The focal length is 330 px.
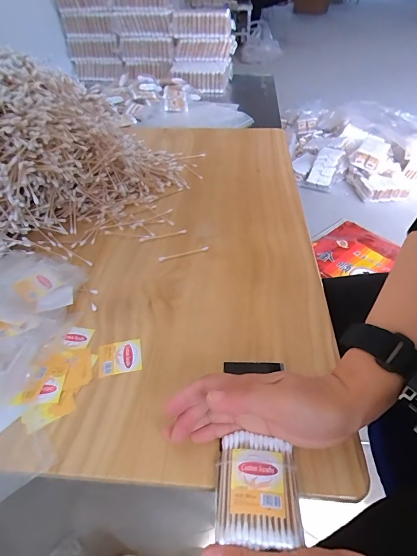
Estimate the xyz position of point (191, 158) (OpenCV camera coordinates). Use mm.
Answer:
(-36, -250, 696)

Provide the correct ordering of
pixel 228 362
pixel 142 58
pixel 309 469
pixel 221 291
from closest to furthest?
pixel 309 469, pixel 228 362, pixel 221 291, pixel 142 58

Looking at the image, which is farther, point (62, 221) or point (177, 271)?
point (62, 221)

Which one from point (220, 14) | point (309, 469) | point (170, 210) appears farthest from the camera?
point (220, 14)

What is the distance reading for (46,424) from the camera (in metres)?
0.300

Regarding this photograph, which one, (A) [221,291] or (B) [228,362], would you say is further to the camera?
(A) [221,291]

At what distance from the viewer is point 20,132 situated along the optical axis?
0.433 m

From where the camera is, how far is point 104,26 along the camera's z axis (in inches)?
52.11

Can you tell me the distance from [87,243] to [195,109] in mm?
765

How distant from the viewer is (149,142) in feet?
2.630

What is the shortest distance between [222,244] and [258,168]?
0.248 meters

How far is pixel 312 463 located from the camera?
0.261 metres

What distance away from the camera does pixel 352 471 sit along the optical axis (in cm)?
26.0

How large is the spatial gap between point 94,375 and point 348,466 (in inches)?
9.52

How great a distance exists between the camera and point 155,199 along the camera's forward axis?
57.7 centimetres

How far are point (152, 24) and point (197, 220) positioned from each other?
3.467ft

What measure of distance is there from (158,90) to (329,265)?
2.775 ft

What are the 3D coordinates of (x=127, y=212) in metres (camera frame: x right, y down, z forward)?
(-0.134, -0.108, 0.550)

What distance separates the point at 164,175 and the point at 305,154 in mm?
1360

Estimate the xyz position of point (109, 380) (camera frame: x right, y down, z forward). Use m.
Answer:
(-0.098, 0.101, 0.329)

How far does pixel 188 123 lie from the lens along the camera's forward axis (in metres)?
1.029

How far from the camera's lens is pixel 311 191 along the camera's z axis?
1.563 metres

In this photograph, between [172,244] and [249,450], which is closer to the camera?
[249,450]
